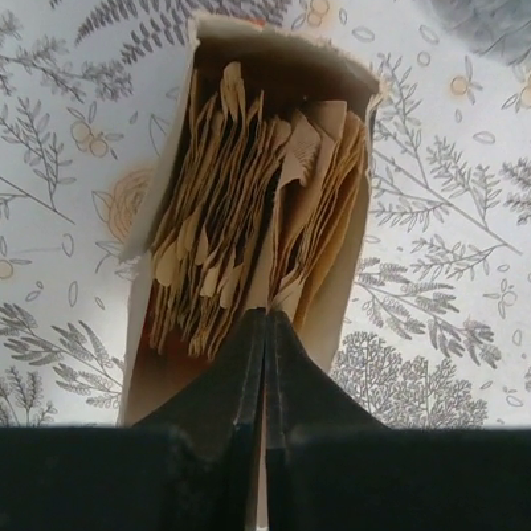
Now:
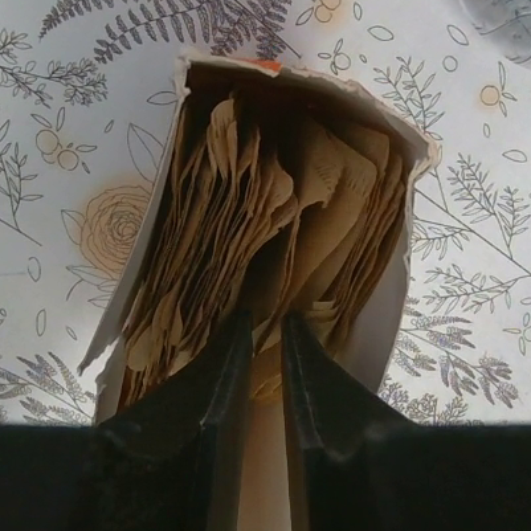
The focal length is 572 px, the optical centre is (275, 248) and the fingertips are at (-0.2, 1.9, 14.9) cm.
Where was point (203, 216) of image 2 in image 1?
[217, 151]
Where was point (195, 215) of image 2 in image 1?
[210, 150]
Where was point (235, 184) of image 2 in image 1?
[245, 126]
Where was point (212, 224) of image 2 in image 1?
[227, 160]
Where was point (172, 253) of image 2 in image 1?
[192, 181]
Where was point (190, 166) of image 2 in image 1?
[204, 110]
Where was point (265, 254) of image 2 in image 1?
[274, 184]
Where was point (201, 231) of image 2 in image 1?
[218, 164]
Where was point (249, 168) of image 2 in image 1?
[256, 115]
